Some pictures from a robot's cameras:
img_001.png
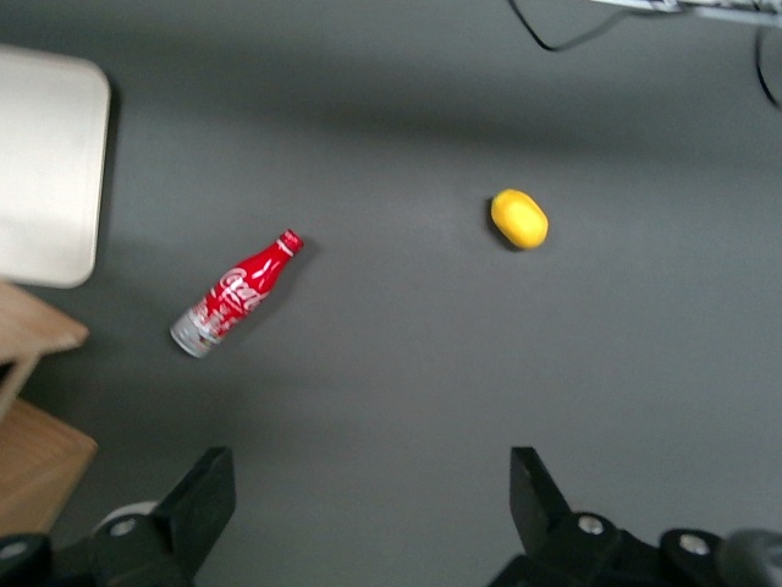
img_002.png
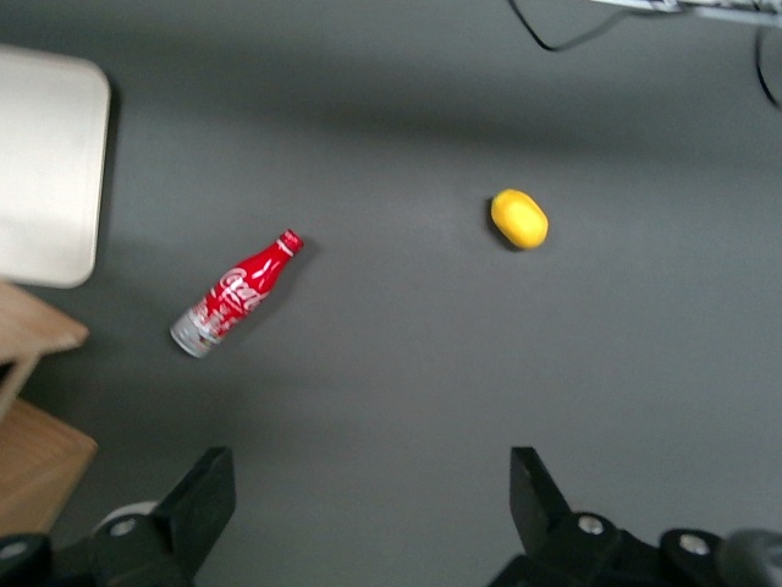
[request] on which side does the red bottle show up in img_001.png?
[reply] Left.
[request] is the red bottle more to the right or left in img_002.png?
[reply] Left.
